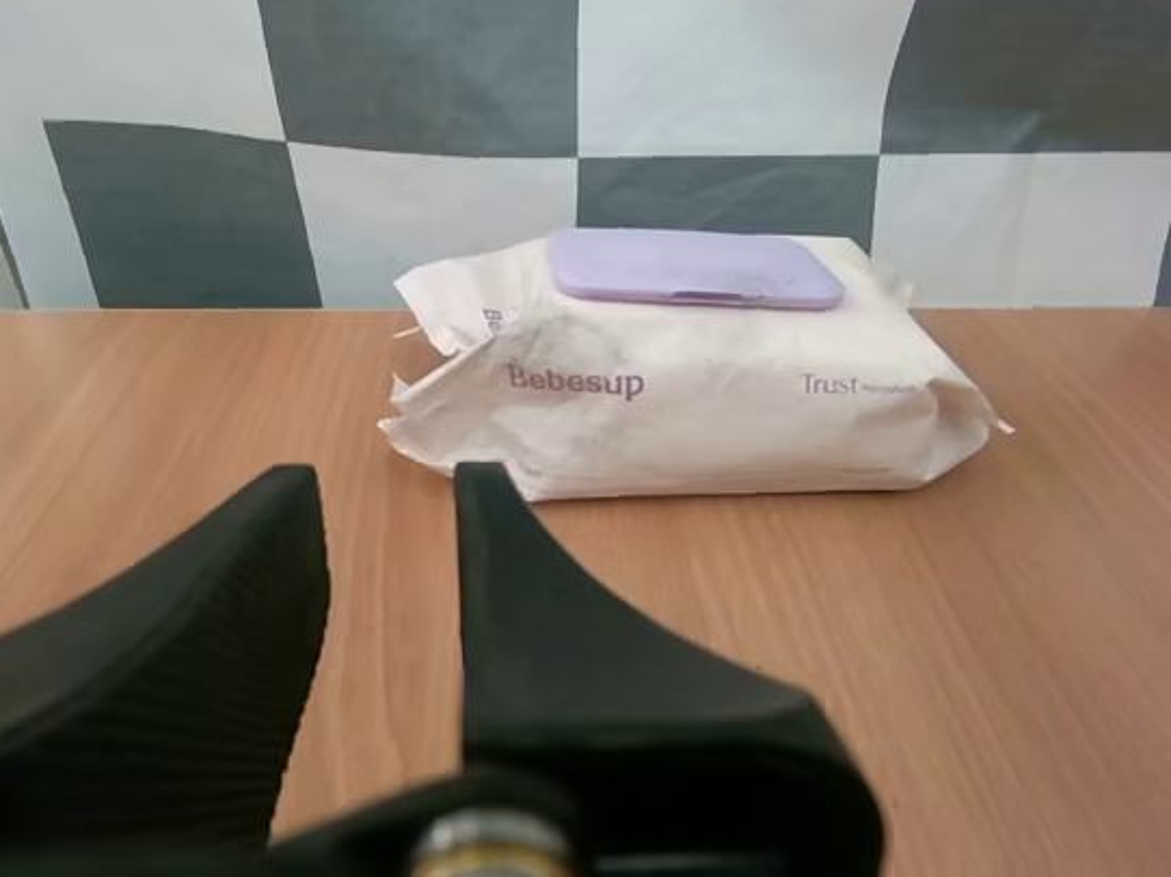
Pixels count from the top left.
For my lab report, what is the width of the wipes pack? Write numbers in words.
eleven centimetres

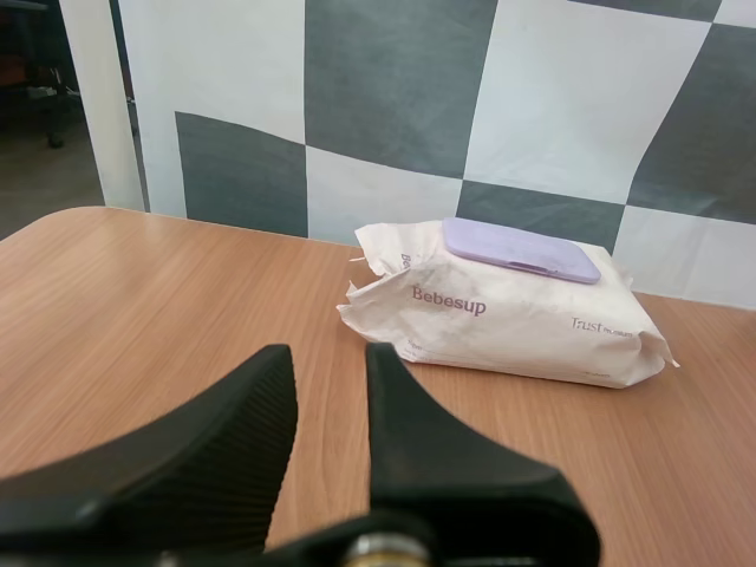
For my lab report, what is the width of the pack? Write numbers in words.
eleven centimetres

